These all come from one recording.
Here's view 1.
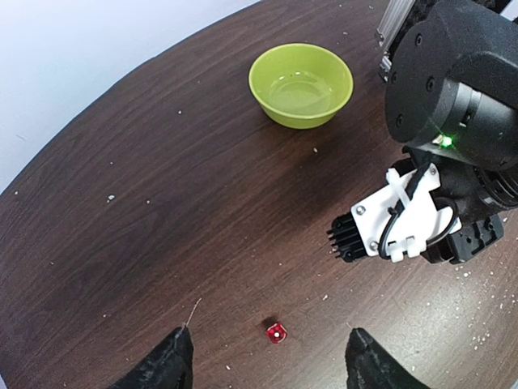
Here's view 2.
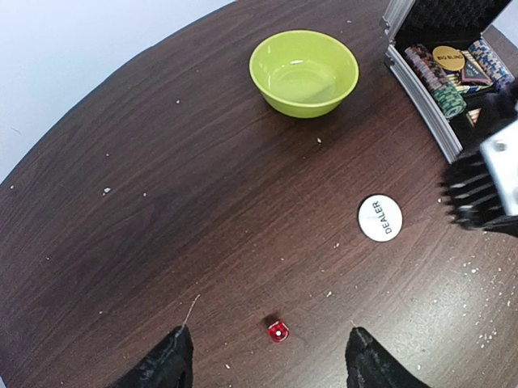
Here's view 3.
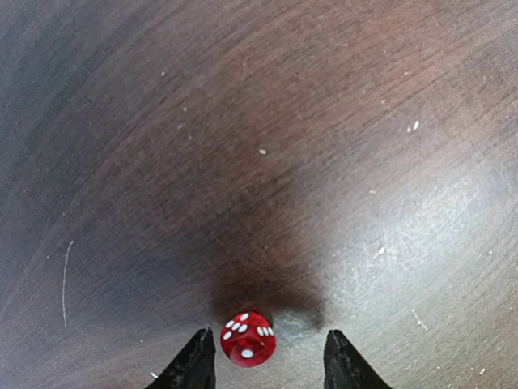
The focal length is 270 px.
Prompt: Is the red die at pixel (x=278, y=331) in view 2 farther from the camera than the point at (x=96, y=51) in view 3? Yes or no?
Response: Yes

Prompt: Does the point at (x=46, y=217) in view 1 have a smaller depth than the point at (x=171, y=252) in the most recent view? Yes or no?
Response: No

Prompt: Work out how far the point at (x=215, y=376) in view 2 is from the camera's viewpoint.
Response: 23 centimetres

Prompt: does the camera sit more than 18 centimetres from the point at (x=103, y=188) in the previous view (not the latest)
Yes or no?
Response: Yes

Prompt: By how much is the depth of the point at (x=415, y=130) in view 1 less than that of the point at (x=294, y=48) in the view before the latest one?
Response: 19 centimetres

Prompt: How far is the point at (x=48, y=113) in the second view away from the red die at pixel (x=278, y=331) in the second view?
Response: 43 centimetres

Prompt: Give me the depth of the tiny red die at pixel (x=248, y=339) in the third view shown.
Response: 9 centimetres

